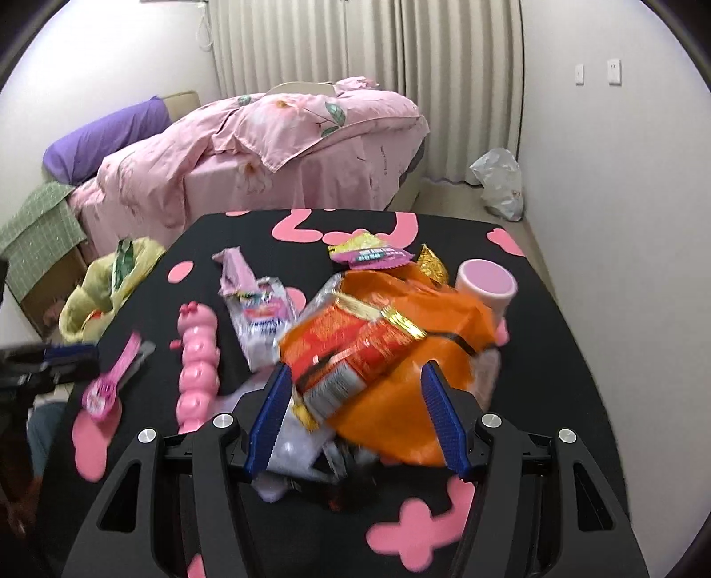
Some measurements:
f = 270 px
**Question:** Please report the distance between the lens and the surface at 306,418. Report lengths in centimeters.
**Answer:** About 14.7 centimeters

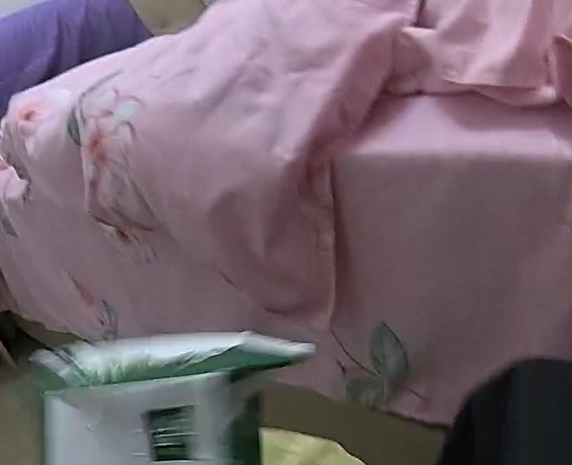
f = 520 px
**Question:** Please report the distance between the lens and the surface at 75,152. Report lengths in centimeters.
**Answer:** About 50.9 centimeters

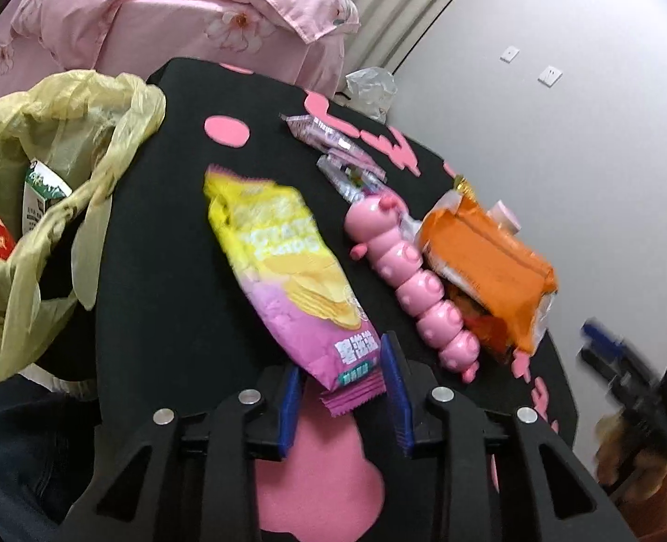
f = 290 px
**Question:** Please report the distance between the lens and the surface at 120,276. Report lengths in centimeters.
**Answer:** About 10.2 centimeters

